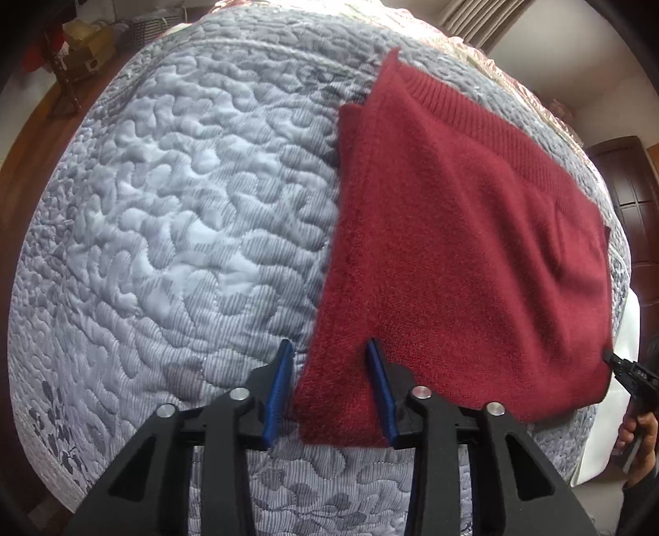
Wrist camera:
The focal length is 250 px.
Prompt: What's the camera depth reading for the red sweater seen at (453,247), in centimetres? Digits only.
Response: 14.2

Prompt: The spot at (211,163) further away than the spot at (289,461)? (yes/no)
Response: Yes

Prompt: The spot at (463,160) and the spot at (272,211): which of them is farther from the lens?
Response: spot at (463,160)

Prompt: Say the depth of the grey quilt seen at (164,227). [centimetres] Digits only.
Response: 12.2

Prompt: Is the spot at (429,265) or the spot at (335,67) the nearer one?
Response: spot at (429,265)

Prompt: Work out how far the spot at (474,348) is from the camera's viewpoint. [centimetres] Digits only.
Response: 13.5

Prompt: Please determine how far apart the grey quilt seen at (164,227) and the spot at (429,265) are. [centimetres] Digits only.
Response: 15.6

